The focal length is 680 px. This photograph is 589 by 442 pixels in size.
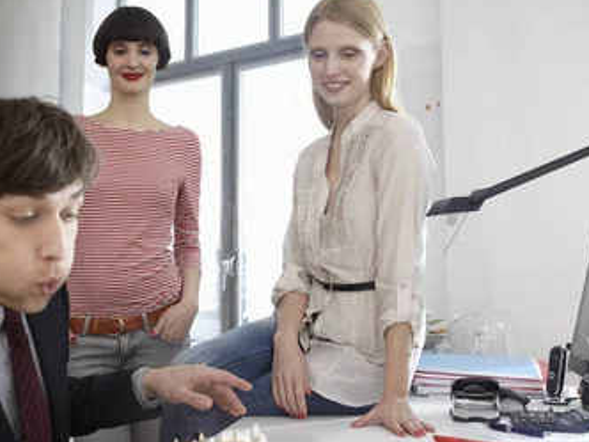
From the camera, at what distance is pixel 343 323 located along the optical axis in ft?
4.14

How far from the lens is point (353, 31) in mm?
1354

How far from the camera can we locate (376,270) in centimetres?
127

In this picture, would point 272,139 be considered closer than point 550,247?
No

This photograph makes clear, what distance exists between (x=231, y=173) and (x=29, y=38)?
1.55 metres

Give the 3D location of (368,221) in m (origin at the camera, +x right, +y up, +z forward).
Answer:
(0.14, 0.00, 1.29)

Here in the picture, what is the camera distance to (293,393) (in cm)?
122

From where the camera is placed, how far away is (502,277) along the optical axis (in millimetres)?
2597

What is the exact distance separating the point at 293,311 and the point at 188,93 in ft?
9.62

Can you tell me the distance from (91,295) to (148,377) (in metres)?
0.60

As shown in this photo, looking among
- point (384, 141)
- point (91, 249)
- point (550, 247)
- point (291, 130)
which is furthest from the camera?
point (291, 130)

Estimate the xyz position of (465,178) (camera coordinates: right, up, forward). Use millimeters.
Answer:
(659, 162, 2718)

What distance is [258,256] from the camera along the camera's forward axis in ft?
12.1

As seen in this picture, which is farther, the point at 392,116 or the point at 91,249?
the point at 91,249

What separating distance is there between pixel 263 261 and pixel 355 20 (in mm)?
2424

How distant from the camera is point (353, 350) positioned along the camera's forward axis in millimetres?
1241

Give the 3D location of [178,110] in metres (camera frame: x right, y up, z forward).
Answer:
(-0.69, 0.65, 4.08)

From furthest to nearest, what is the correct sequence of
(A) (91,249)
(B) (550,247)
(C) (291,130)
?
(C) (291,130) > (B) (550,247) > (A) (91,249)

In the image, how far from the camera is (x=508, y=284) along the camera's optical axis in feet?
8.48

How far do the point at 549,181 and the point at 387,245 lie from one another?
5.02 ft

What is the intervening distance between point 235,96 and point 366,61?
2.51 meters

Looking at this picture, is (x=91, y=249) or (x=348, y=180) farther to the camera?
(x=91, y=249)

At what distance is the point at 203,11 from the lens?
4.08m
